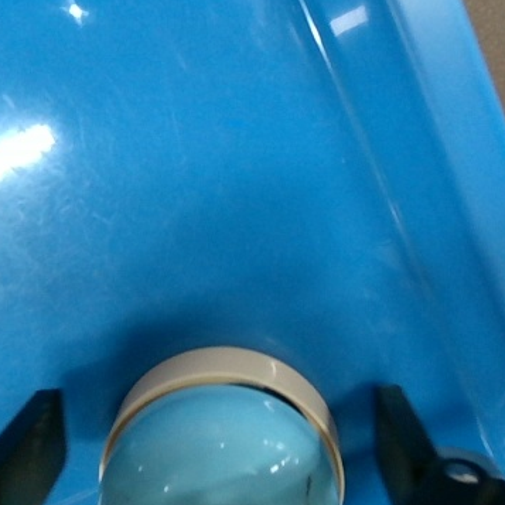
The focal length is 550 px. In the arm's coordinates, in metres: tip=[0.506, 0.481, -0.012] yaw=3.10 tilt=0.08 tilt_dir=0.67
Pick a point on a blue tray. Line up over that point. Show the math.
Blue tray: pixel (136, 112)
Spot straight below the gripper: (218, 399)
Gap right in the picture ≈ -0.018 m
Gap up in the picture ≈ 0.085 m
Picture right, in the arm's axes = (cos(yaw), sin(yaw)) = (cos(3.10), sin(3.10)) = (-0.999, 0.042)
Picture up, in the arm's axes = (-sin(yaw), cos(yaw)) = (-0.042, -0.999)
Move = gap right * picture right + gap up * picture up = -0.018 * (-0.999, 0.042) + 0.085 * (-0.042, -0.999) = (0.014, -0.086) m
New position = tip + move = (0.506, 0.481) + (0.014, -0.086) = (0.520, 0.395) m
Length of the move = sqrt(0.014^2 + (-0.086)^2) = 0.087 m
Lined up to begin with (within 0.02 m)? 0.087 >= 0.02, so no
